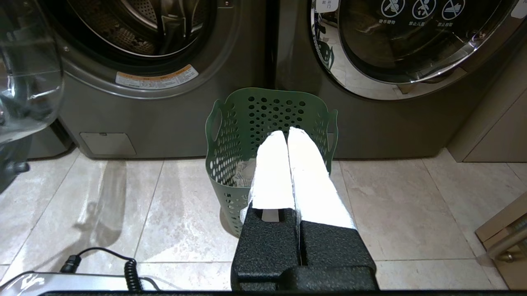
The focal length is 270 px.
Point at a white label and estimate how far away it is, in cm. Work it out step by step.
Position in the image: (147, 82)
Opposite edges: (116, 83), (198, 74)
Size in pixels = √((198 - 116)² + (83 - 74)²) = 82 px
Real size ≈ 25.2 cm
Distance = focal length · real size / size in pixels = 270 · 25.2 / 82 = 83.0 cm
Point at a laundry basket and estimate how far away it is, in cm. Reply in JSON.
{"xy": [260, 111], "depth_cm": 89.7}
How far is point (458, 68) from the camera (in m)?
0.762
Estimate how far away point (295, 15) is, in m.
0.677
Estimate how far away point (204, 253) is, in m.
0.794
